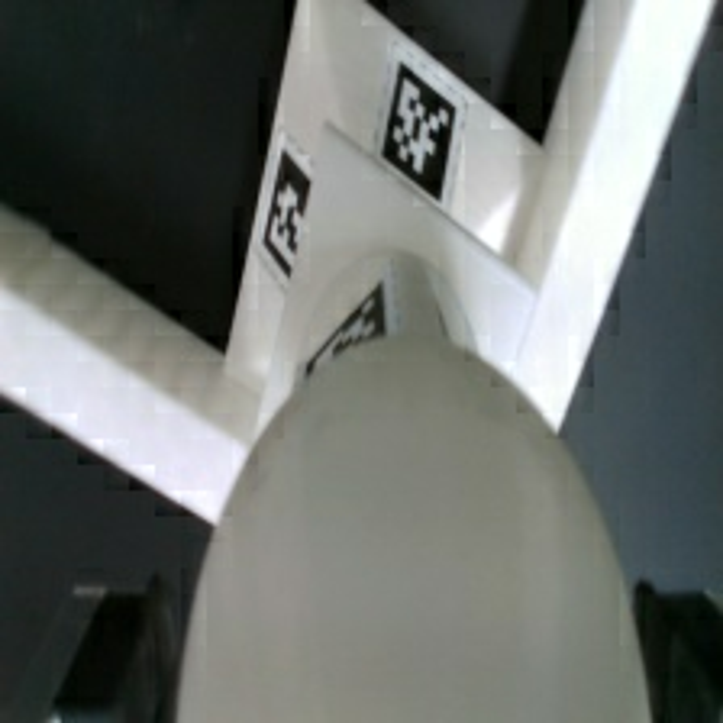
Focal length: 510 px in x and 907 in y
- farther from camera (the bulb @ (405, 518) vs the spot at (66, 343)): spot at (66, 343)
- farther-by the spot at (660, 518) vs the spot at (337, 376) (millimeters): 141
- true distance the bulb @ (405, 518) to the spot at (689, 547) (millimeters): 207
